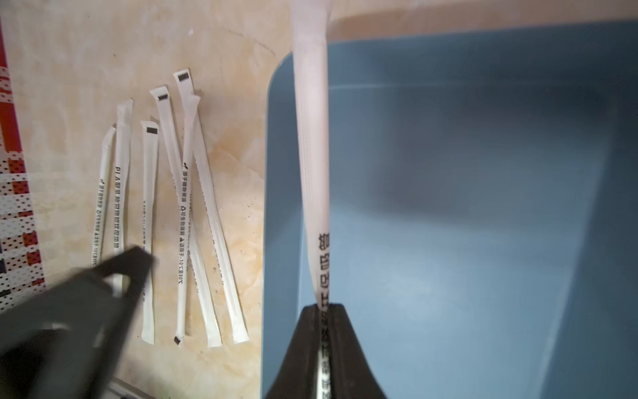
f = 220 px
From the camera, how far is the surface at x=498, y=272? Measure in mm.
around 136 mm
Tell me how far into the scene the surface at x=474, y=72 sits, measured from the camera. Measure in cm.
around 12.3 cm
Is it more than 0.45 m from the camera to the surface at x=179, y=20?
nope
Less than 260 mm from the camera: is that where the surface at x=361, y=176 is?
yep
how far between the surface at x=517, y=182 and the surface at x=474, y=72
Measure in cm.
around 6.3 cm
